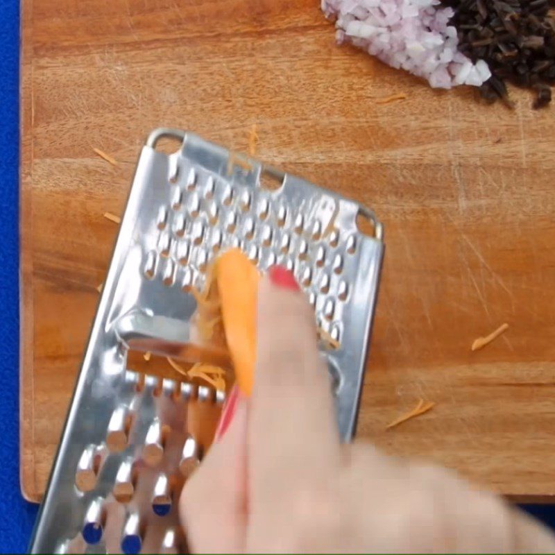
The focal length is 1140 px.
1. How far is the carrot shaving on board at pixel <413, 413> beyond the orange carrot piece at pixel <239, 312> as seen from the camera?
3.6 in behind.
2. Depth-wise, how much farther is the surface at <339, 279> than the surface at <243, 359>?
My estimate is 2.2 in.
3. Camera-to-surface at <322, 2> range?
It's 17.2 in away.
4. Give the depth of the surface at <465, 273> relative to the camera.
Approximately 16.9 in.
